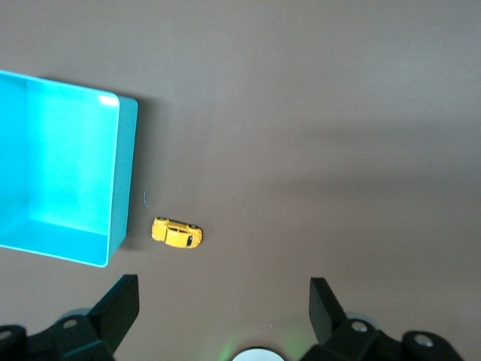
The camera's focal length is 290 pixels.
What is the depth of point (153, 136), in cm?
57.9
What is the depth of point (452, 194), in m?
0.578
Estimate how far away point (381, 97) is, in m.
0.538
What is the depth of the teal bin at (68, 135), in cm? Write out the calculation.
True size ≈ 33.3 cm
Opposite edges: (53, 257), (69, 84)
Size in the image = √((69 − 53)² + (257 − 84)²) = 174 px
Depth = focal length × true size / size in the image = 290 × 33.3 / 174 = 55.5 cm
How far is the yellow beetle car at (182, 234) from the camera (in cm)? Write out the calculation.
True size ≈ 10.6 cm
Opposite edges: (152, 228), (201, 239)
Size in the image = √((201 − 152)² + (239 − 228)²) = 50 px
Depth = focal length × true size / size in the image = 290 × 10.6 / 50 = 61.5 cm
